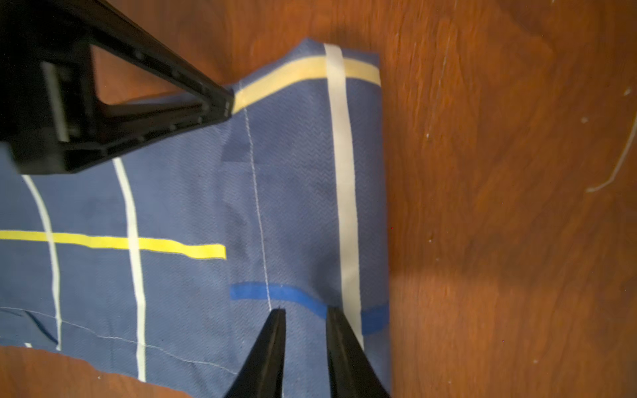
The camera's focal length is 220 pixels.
Estimate the distance between the camera and the surface at x=255, y=166. Give it in cm.
Answer: 12.3
The surface at x=167, y=166 is how far from the camera in cm?
Answer: 14.4
Depth of the surface at x=508, y=238 from the viewer in cm?
Answer: 11.3
Tell me the distance from the camera to the surface at x=361, y=297. Give it in cm.
Answer: 11.9
Where along the depth axis is the surface at x=436, y=102, counting from the camera in cm?
Answer: 11.4
